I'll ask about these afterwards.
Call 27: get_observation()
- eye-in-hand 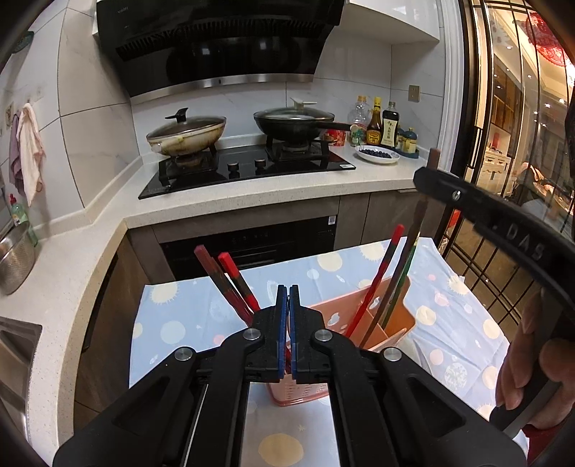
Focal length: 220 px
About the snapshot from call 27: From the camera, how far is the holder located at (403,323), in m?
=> around 0.242 m
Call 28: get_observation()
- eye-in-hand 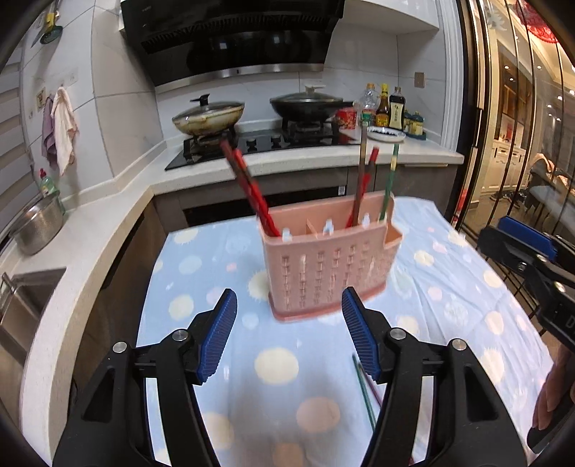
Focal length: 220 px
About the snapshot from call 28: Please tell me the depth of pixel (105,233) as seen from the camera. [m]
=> around 0.399 m
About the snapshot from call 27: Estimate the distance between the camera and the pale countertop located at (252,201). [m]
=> around 0.607 m
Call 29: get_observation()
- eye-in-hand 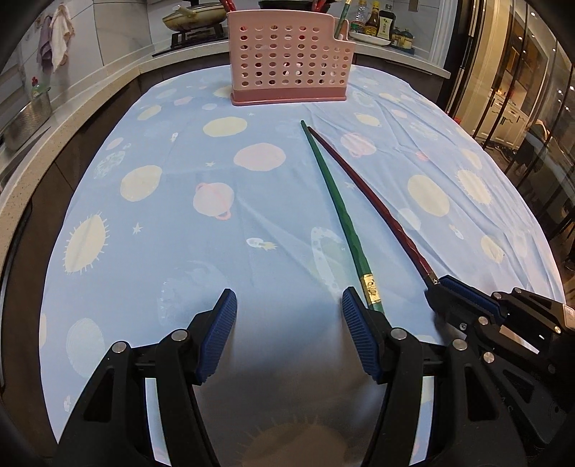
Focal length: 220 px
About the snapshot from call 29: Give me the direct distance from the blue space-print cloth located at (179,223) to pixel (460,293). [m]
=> around 0.208 m
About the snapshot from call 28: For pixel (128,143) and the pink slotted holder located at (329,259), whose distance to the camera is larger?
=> pixel (128,143)
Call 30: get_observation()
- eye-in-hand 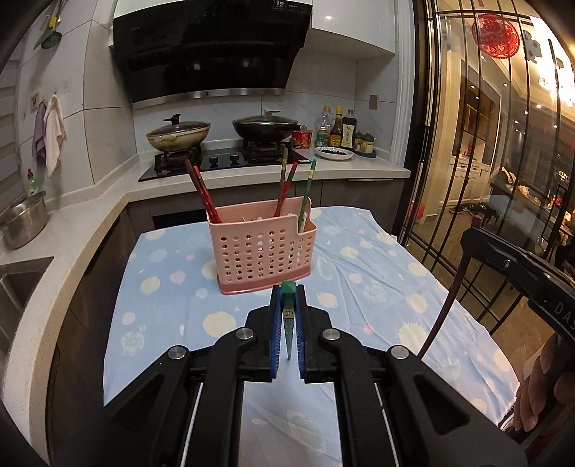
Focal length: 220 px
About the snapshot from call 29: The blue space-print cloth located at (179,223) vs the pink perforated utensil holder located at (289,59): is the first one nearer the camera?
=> yes
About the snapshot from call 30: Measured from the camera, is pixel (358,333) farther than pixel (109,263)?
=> no
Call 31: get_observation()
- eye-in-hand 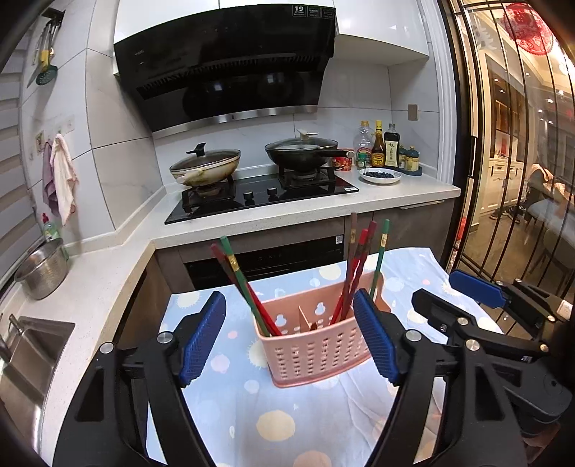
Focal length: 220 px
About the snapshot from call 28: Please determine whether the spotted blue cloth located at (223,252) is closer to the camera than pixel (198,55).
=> yes
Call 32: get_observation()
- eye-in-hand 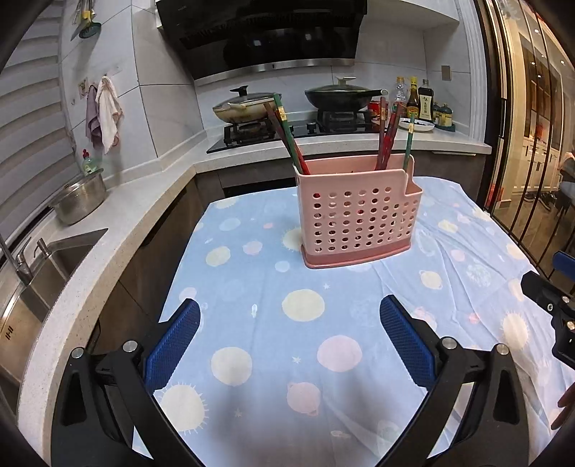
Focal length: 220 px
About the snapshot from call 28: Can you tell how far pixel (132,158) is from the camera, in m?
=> around 0.697 m
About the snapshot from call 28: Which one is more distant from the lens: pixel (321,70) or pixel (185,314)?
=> pixel (321,70)
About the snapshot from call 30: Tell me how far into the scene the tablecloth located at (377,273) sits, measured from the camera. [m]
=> around 0.452 m
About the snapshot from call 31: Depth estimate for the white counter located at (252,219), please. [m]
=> around 0.694 m
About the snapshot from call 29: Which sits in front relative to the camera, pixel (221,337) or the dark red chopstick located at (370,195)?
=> pixel (221,337)
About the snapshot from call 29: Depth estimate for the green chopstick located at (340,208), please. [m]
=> around 0.168 m
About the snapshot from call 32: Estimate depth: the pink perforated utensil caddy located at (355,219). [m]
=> around 0.283 m
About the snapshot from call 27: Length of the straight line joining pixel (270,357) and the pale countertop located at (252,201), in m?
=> around 0.561 m
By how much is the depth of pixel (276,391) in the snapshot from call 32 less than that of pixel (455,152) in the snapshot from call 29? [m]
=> 0.064 m
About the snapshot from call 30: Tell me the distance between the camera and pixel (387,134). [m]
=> around 1.111 m
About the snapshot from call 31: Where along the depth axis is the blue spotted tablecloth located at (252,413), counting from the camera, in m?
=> around 0.244 m
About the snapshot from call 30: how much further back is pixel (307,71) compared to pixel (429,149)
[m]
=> around 0.224 m
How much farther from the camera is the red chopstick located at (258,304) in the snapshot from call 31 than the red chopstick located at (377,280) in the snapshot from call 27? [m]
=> 0.037 m
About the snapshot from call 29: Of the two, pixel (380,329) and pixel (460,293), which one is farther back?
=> pixel (460,293)
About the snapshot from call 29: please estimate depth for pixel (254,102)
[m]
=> around 0.277 m
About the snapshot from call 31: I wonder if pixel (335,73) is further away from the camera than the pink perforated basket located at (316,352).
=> yes
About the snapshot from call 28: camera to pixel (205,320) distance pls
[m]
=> around 0.088 m
